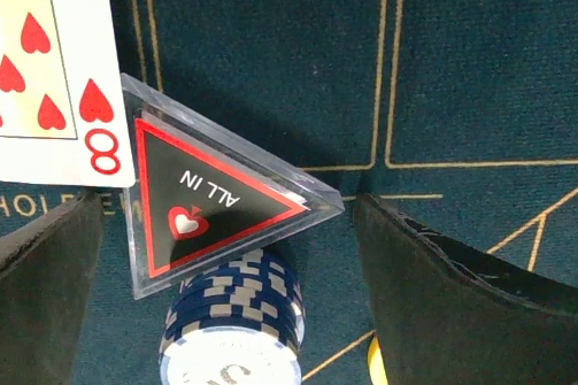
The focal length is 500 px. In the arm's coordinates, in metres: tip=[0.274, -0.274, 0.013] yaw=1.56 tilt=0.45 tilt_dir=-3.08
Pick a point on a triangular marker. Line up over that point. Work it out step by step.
Triangular marker: pixel (218, 198)
Going straight down, the gripper lands at: (223, 205)
Error right in the image ≈ -0.001 m
Error up in the image ≈ 0.007 m
Image right, in the arm's axes = (cos(yaw), sin(yaw)) = (cos(1.56), sin(1.56)) = (0.011, 1.000)
Image up, in the arm's axes = (-sin(yaw), cos(yaw)) = (-1.000, 0.011)
Move = error right · image right + error up · image up = -0.001 · (0.011, 1.000) + 0.007 · (-1.000, 0.011) = (-0.007, -0.001) m
Goal = tip + move = (0.274, -0.274) + (-0.007, -0.001) = (0.267, -0.275) m
Length of the move = √((-0.007)² + (-0.001)²) = 0.007 m
Lined up before moving (within 0.02 m)? 0.007 < 0.02, so yes
